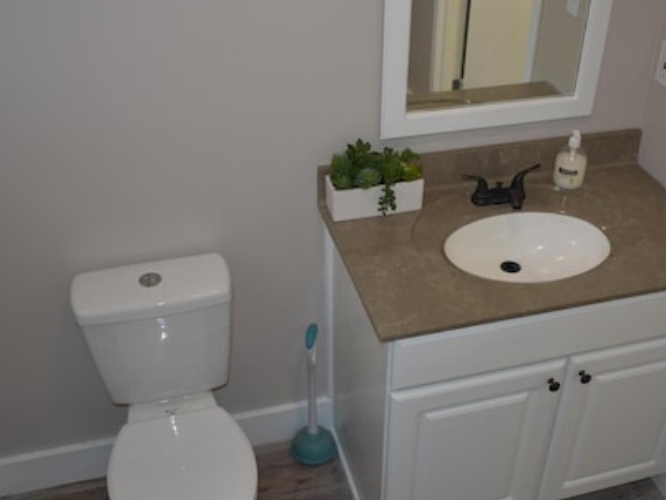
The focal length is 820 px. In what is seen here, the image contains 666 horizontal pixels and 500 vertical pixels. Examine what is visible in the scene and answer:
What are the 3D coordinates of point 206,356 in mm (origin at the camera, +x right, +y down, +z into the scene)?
(-335, 284, 2187)

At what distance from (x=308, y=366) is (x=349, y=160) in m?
0.70

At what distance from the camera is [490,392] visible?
199cm

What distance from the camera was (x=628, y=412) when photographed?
7.20ft

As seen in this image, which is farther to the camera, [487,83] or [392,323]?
[487,83]

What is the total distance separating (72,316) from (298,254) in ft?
2.07

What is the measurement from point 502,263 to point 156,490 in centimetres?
106

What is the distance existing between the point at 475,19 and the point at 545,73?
0.27 meters

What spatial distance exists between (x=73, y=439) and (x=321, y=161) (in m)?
1.15

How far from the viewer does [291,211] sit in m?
2.23

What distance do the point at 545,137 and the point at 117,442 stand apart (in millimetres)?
1430

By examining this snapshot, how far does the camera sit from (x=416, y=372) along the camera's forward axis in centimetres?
188

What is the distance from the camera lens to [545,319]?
1.90 metres

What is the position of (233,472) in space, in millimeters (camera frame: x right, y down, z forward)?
(-245, 548, 2007)

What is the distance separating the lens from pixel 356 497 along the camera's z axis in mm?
2451

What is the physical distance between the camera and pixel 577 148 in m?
2.22

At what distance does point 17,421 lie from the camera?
7.87ft

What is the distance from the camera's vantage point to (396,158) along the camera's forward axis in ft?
6.87

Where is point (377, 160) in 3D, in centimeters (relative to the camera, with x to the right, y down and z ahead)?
(12, -23, 210)

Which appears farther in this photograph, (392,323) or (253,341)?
(253,341)

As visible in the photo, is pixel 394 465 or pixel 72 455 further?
pixel 72 455
